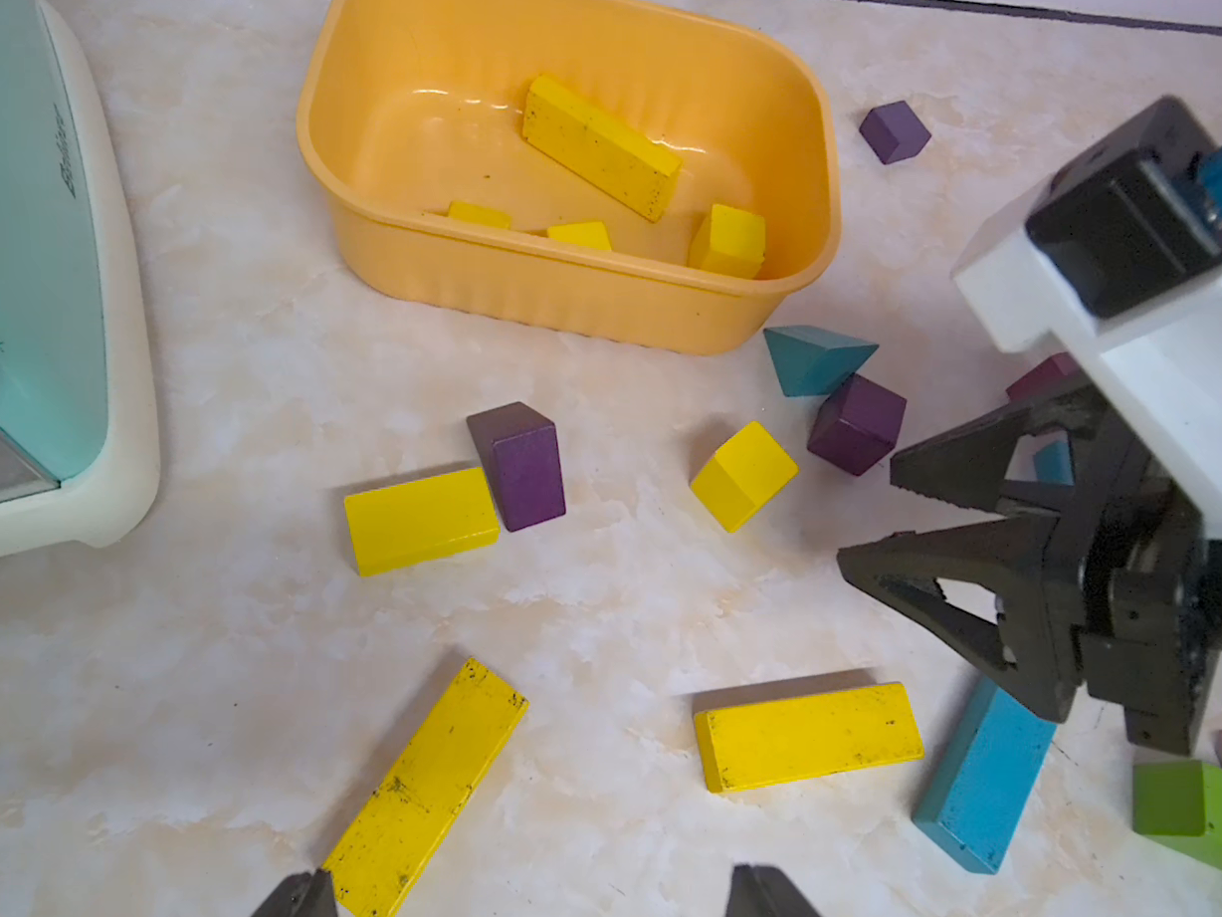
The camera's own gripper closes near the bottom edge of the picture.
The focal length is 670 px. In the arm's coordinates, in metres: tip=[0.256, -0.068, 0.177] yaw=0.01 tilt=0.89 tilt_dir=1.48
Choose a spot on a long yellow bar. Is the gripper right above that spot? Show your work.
Long yellow bar: at (425, 793)
Where the gripper would land: (470, 874)
Offset right in the image ≈ -0.018 m
Offset up in the image ≈ 0.025 m
Image right, in the arm's axes = (cos(yaw), sin(yaw)) = (cos(0.01), sin(0.01)) = (1.000, 0.010)
Image up, in the arm's axes = (-sin(yaw), cos(yaw)) = (-0.010, 1.000)
Move = offset right × image right + offset up × image up = -0.018 × (1.000, 0.010) + 0.025 × (-0.010, 1.000) = (-0.018, 0.025) m
Goal = tip + move = (0.256, -0.068) + (-0.018, 0.025) = (0.238, -0.043) m
Distance to move = √((-0.018)² + 0.025²) = 0.031 m
Lined up (within 0.02 m)? 0.031 ≥ 0.02, so no
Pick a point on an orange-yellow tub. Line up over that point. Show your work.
Orange-yellow tub: at (545, 293)
Where the gripper would land: (470, 874)
Offset right in the image ≈ 0.025 m
Offset up in the image ≈ 0.225 m
Image right, in the arm's axes = (cos(yaw), sin(yaw)) = (cos(0.01), sin(0.01)) = (1.000, 0.010)
Image up, in the arm's axes = (-sin(yaw), cos(yaw)) = (-0.010, 1.000)
Move = offset right × image right + offset up × image up = 0.025 × (1.000, 0.010) + 0.225 × (-0.010, 1.000) = (0.023, 0.225) m
Goal = tip + move = (0.256, -0.068) + (0.023, 0.225) = (0.279, 0.157) m
Distance to move = √(0.023² + 0.225²) = 0.226 m
Lined up to begin with (within 0.02 m)? 0.226 ≥ 0.02, so no
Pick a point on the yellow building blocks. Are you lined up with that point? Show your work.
Yellow building blocks: at (601, 148)
Where the gripper would land: (470, 874)
Offset right in the image ≈ 0.057 m
Offset up in the image ≈ 0.325 m
Image right, in the arm's axes = (cos(yaw), sin(yaw)) = (cos(0.01), sin(0.01)) = (1.000, 0.010)
Image up, in the arm's axes = (-sin(yaw), cos(yaw)) = (-0.010, 1.000)
Move = offset right × image right + offset up × image up = 0.057 × (1.000, 0.010) + 0.325 × (-0.010, 1.000) = (0.054, 0.326) m
Goal = tip + move = (0.256, -0.068) + (0.054, 0.326) = (0.310, 0.258) m
Distance to move = √(0.054² + 0.326²) = 0.330 m
Lined up (within 0.02 m)? 0.330 ≥ 0.02, so no
